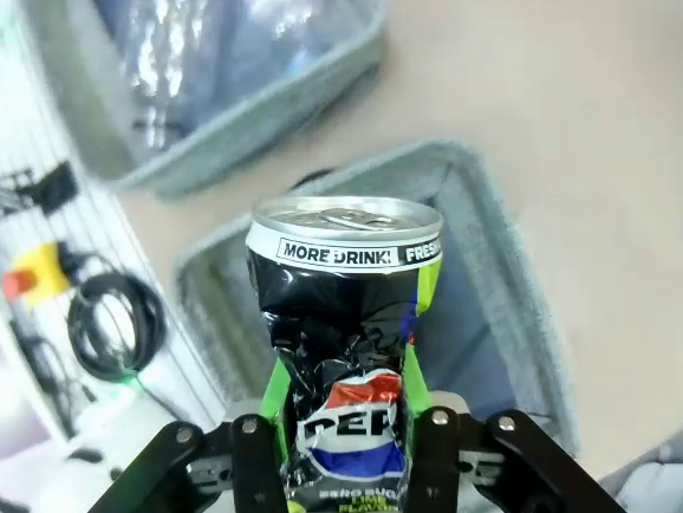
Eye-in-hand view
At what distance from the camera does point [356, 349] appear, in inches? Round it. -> 5
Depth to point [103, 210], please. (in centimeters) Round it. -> 50
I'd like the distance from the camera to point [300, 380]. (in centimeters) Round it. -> 13
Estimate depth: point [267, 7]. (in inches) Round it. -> 12
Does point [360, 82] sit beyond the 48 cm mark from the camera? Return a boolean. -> false
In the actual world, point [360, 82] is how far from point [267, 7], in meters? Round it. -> 0.10
